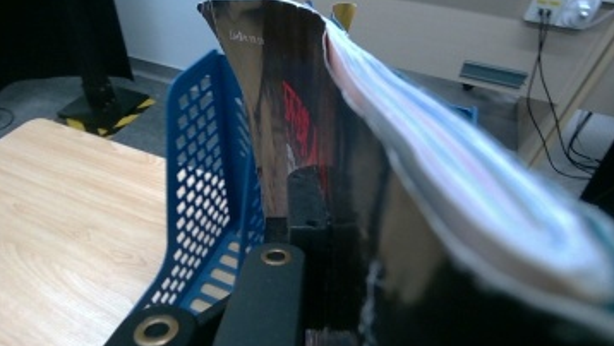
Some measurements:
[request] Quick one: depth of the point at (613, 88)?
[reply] 1.27 m
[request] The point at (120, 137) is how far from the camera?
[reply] 1.62 m
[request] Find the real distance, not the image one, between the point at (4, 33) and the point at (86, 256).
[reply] 1.50 m
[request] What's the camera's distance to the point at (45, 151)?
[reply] 0.64 m
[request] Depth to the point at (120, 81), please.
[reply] 1.90 m
